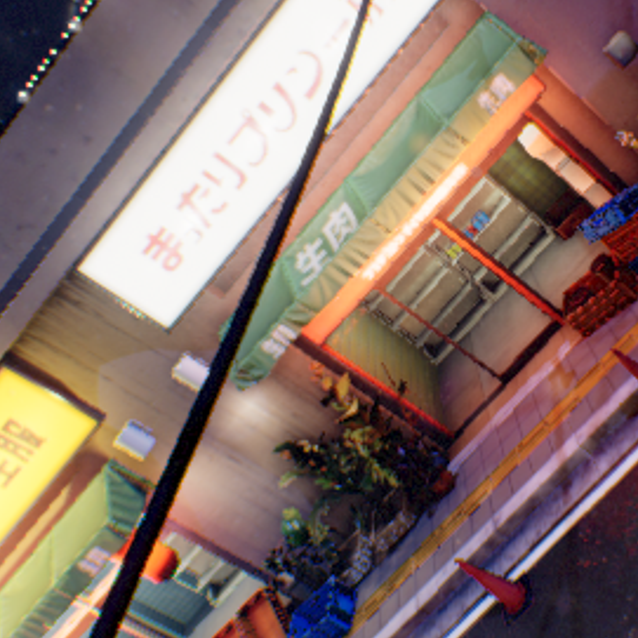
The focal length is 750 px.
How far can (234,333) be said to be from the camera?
1.79 metres

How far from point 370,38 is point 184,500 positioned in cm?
679

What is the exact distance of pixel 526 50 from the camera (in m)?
7.44

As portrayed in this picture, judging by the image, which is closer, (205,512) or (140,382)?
(140,382)

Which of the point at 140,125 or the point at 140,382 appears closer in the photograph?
the point at 140,125

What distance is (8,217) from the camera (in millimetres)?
9526

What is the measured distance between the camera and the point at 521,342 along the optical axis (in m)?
10.7

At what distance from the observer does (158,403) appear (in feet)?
35.3

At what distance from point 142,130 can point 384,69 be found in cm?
282

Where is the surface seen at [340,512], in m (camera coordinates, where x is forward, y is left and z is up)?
(11.29, -0.42, -2.72)

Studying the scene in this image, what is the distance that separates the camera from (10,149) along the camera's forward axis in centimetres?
918

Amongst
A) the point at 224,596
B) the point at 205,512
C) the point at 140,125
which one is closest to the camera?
the point at 140,125

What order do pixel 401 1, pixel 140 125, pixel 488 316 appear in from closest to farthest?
pixel 401 1 → pixel 140 125 → pixel 488 316

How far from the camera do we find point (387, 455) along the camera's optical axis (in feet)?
35.6

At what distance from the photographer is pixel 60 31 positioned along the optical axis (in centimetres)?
923

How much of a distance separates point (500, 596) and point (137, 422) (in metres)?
5.38

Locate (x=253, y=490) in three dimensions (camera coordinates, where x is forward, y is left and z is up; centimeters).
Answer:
(1123, 78, -234)

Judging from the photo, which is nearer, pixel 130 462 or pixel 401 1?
pixel 401 1

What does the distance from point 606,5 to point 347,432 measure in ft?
21.2

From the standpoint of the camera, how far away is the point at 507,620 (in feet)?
25.4

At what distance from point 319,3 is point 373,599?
24.2ft

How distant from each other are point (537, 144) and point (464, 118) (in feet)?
5.89

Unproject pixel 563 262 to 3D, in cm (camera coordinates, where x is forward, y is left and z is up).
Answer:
(1104, -378, 87)
